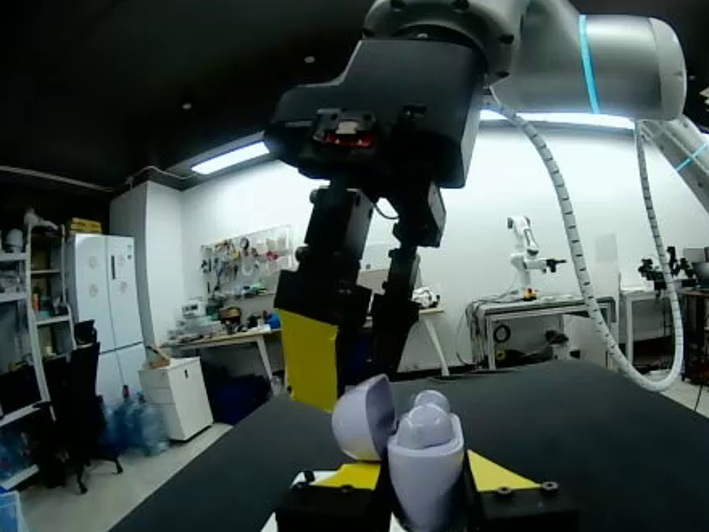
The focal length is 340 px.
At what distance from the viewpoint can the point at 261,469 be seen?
35.5 centimetres

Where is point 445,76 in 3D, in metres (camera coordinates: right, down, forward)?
(0.036, -0.090, 0.137)

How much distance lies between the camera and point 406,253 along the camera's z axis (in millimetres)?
211

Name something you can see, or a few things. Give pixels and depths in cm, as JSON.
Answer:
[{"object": "case", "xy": [424, 460], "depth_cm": 7.9}]

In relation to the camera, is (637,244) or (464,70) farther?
(637,244)

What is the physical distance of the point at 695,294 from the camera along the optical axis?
5.063 feet

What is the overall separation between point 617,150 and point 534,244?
1772mm

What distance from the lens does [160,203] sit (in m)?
3.463

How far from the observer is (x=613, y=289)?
215.0cm

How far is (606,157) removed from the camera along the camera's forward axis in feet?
8.888

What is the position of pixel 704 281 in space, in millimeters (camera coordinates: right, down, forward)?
(2552, -39, 1521)

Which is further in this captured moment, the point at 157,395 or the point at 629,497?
the point at 157,395

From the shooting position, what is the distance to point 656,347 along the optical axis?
2.448 m

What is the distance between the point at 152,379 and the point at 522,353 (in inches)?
123.10

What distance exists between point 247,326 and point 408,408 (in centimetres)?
308.9

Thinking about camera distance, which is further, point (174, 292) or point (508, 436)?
point (174, 292)

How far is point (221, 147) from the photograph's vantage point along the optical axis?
323.8 cm

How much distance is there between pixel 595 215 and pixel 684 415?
316.5 centimetres
